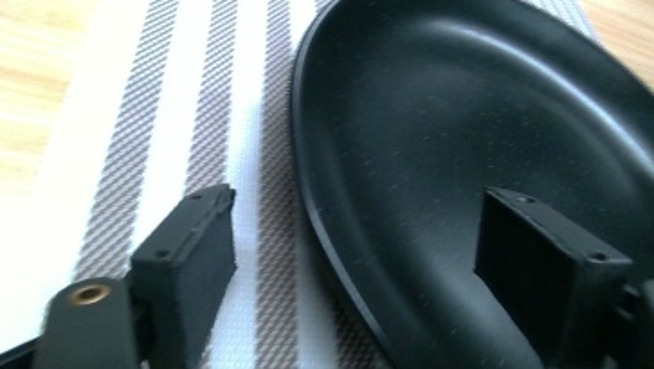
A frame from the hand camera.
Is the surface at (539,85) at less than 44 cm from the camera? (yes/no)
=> Yes
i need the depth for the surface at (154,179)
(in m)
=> Looks like 0.112 m.
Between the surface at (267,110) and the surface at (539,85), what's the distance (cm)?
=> 14.4 cm
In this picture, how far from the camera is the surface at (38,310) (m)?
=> 0.087 m.
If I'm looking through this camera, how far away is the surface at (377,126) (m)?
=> The camera is 0.149 m from the surface at (377,126).
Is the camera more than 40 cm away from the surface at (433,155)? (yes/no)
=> No
